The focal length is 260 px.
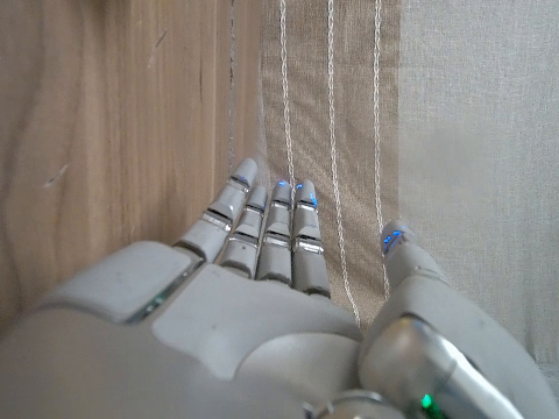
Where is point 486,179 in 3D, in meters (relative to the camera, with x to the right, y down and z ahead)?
(0.516, -0.068, 0.612)

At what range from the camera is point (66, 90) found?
0.344 feet

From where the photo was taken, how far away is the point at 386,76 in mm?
596

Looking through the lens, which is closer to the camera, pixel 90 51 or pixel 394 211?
pixel 90 51

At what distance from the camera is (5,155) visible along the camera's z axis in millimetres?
84

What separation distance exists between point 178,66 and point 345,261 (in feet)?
1.842

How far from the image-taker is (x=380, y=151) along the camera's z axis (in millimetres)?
618

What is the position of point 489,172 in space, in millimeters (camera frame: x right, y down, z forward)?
(522, -84, 609)

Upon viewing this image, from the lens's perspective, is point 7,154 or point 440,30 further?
point 440,30

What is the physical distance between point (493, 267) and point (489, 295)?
7.3 centimetres

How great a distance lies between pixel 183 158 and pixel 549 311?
95.5 centimetres

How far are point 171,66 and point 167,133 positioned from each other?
42 mm

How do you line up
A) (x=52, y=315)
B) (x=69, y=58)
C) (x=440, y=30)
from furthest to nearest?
(x=440, y=30)
(x=69, y=58)
(x=52, y=315)

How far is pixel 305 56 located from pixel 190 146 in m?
0.485

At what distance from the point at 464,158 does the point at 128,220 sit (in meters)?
0.717

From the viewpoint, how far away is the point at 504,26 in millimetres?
567

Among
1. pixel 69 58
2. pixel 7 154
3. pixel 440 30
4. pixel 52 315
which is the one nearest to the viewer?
pixel 52 315

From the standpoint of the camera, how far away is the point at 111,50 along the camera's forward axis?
0.128 metres

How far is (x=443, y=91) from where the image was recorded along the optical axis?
59.2 centimetres

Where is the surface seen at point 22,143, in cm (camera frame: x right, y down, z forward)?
(-8.0, -1.9, 9.0)

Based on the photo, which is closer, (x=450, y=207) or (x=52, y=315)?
(x=52, y=315)

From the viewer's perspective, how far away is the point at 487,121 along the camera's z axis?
594 mm

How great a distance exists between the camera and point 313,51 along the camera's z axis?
601mm
